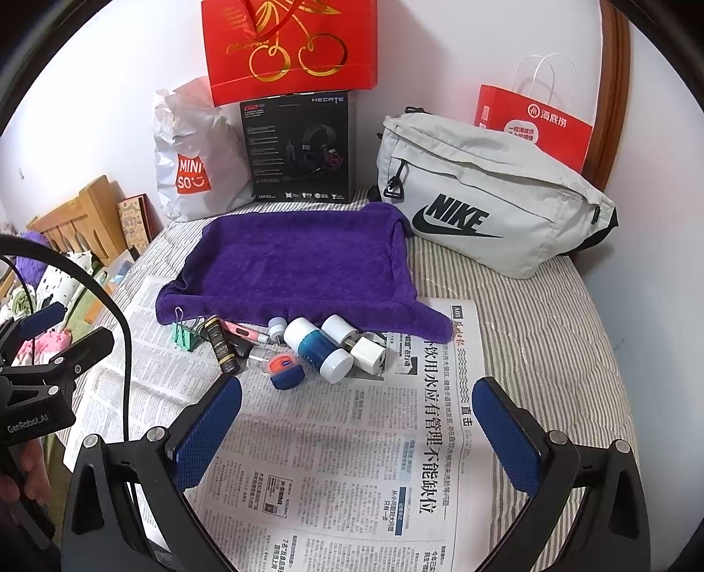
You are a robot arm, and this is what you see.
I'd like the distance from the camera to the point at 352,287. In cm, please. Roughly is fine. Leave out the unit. 36
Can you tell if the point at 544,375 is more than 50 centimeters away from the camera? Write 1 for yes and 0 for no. 0
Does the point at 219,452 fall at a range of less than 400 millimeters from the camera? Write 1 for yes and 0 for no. 1
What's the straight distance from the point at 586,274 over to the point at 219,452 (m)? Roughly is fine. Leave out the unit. 0.71
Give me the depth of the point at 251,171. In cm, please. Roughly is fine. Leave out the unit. 49
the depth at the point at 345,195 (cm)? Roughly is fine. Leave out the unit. 52
